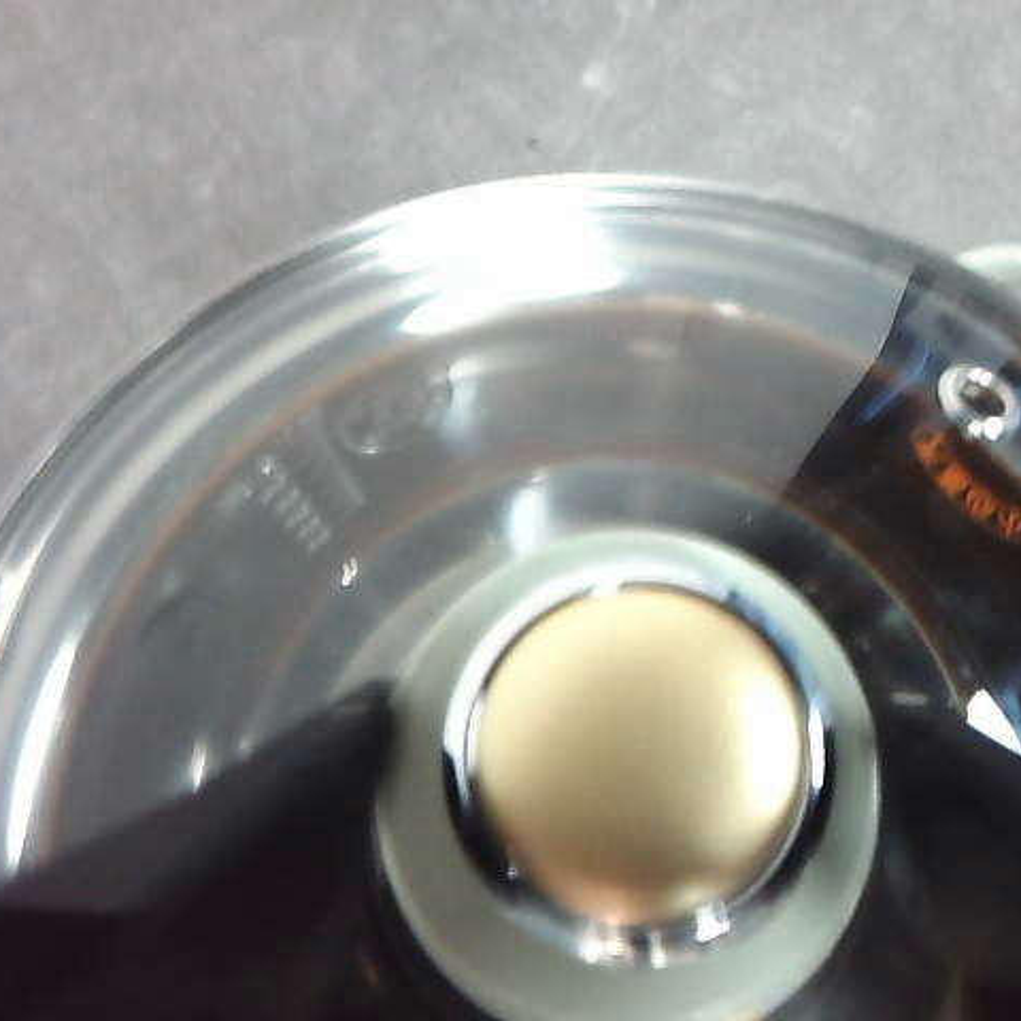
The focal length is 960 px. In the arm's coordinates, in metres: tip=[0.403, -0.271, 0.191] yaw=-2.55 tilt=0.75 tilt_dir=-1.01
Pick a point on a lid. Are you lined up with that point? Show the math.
Lid: pixel (322, 513)
Spot straight below the gripper: (632, 707)
Offset right in the picture ~ -0.060 m
Offset up in the picture ~ 0.047 m
Picture right, in the arm's axes = (cos(yaw), sin(yaw)) = (cos(-2.55), sin(-2.55)) = (-0.830, -0.558)
Picture up, in the arm's axes = (-sin(yaw), cos(yaw)) = (0.558, -0.830)
Move = offset right * picture right + offset up * picture up = -0.060 * (-0.830, -0.558) + 0.047 * (0.558, -0.830) = (0.076, -0.006) m
Target = tip + move = (0.403, -0.271) + (0.076, -0.006) = (0.479, -0.277) m
Distance to move = sqrt(0.076**2 + (-0.006)**2) = 0.076 m
Lined up (within 0.02 m)? 0.076 >= 0.02, so no
